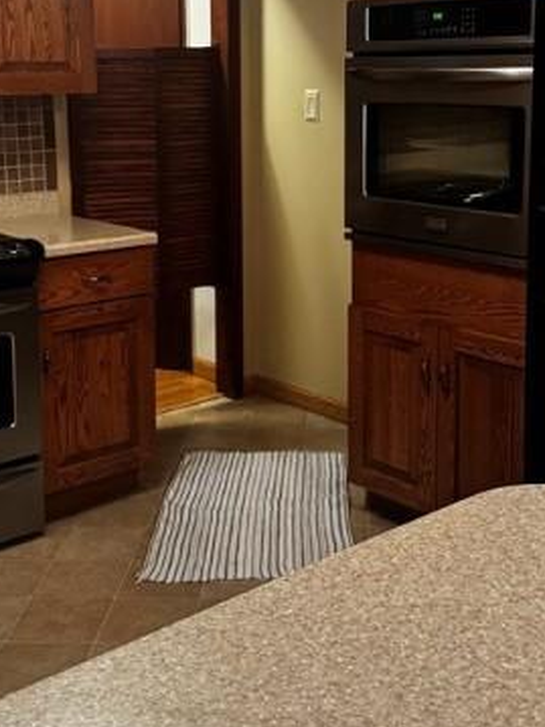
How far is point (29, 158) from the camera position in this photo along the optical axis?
3.90m

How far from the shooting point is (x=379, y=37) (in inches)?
118

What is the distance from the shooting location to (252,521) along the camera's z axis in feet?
11.7

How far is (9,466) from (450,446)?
1306mm

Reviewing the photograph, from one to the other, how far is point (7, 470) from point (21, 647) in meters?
0.63

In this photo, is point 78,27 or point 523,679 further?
point 78,27

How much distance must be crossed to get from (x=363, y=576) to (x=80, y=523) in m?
2.57

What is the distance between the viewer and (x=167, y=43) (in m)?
4.79

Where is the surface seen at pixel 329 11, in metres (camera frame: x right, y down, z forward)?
(0.22, -1.36, 4.09)

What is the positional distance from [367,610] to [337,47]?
3.41m

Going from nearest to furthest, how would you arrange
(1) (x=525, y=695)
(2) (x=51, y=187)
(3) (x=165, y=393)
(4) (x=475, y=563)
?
(1) (x=525, y=695)
(4) (x=475, y=563)
(2) (x=51, y=187)
(3) (x=165, y=393)

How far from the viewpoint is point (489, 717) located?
2.88 ft

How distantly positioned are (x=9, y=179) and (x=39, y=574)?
1.43 metres

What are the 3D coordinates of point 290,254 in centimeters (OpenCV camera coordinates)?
(8, -46, 457)

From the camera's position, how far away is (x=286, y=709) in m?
0.89

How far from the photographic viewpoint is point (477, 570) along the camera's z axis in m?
1.11

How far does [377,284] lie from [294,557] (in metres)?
0.84

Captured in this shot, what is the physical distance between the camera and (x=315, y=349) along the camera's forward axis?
4.57 m

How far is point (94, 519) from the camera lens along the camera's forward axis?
3588mm

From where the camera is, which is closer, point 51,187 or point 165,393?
point 51,187

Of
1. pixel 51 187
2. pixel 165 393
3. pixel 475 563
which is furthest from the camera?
pixel 165 393

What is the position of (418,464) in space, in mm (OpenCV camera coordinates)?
(431, 293, 3260)
